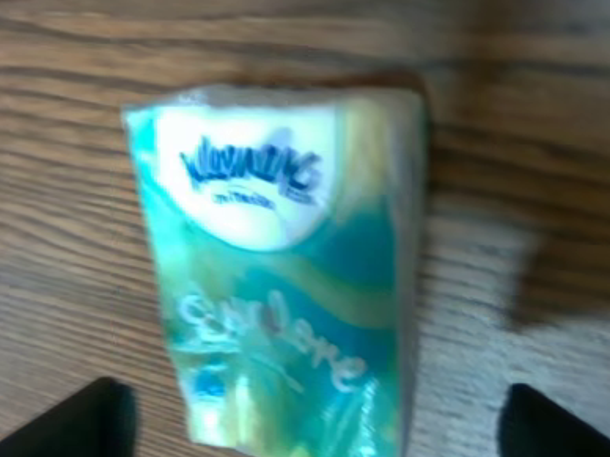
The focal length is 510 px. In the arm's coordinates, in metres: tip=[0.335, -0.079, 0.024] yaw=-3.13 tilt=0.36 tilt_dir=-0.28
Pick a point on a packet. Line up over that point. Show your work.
Packet: at (282, 170)
Going straight down, the gripper lands at: (307, 407)
Offset right in the picture ≈ -0.004 m
Offset up in the picture ≈ 0.045 m
Picture right, in the arm's axes = (cos(yaw), sin(yaw)) = (cos(-3.13), sin(-3.13)) = (-1.000, -0.012)
Picture up, in the arm's axes = (-sin(yaw), cos(yaw)) = (0.012, -1.000)
Move = offset right × picture right + offset up × picture up = -0.004 × (-1.000, -0.012) + 0.045 × (0.012, -1.000) = (0.005, -0.045) m
Goal = tip + move = (0.335, -0.079) + (0.005, -0.045) = (0.340, -0.124) m
Length of the move = √(0.005² + (-0.045)²) = 0.045 m
Lined up before moving (within 0.02 m)? 0.045 ≥ 0.02, so no
